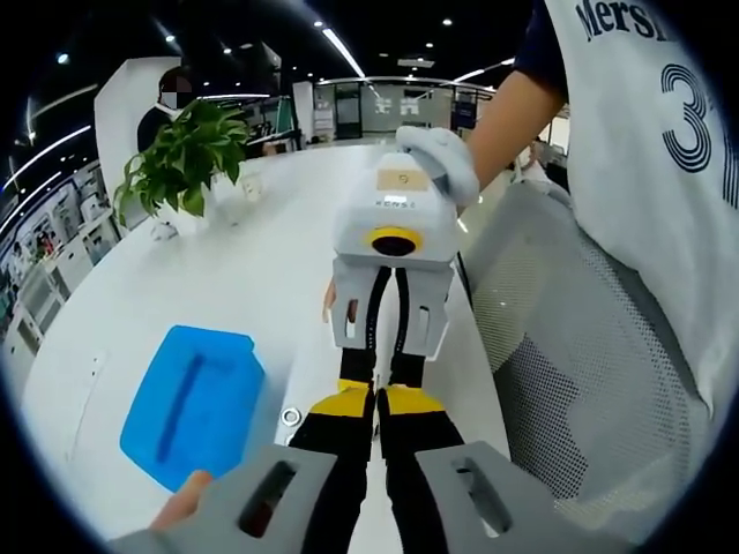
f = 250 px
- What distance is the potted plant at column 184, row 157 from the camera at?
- 32.5 cm.
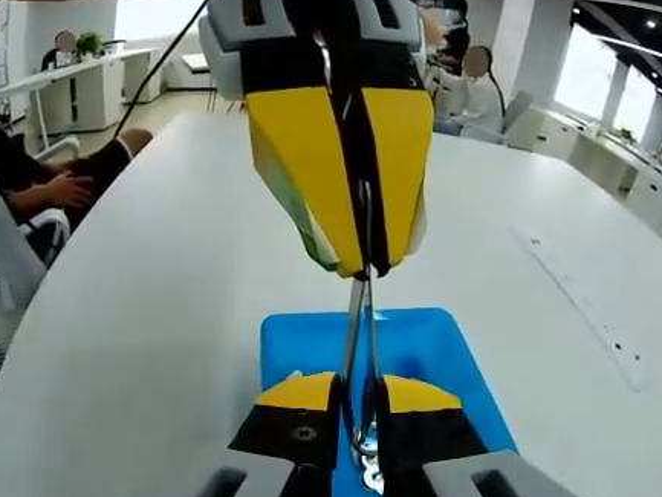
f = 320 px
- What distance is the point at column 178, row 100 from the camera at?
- 348.5 cm.
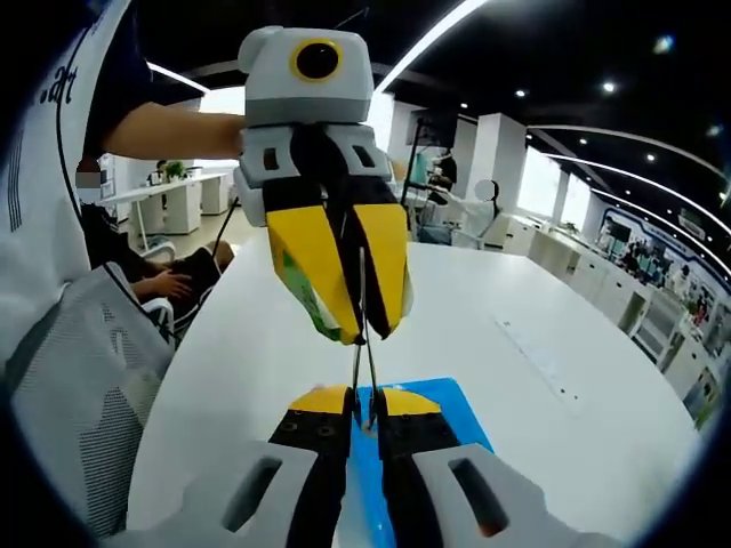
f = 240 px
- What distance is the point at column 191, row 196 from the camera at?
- 251.3 cm.
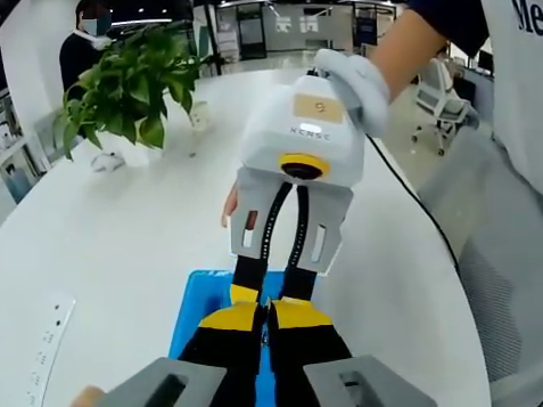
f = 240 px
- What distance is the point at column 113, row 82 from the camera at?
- 37.5 cm.
